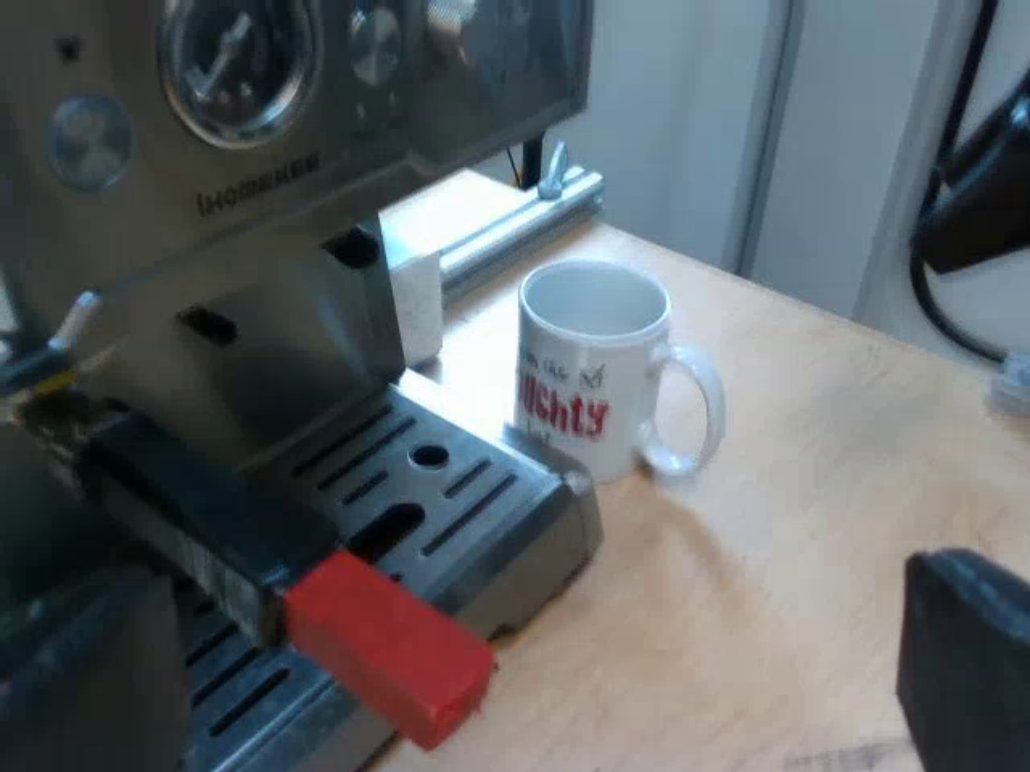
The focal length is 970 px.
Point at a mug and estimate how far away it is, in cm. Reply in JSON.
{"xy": [589, 367], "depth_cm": 48.6}
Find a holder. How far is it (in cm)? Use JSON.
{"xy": [210, 531], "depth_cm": 22.4}
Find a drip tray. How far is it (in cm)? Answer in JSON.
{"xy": [467, 483], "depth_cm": 44.7}
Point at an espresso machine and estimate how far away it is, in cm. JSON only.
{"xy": [242, 176], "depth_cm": 24.1}
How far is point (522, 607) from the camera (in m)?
0.438
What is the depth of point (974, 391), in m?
0.624
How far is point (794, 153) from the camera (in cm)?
139.9
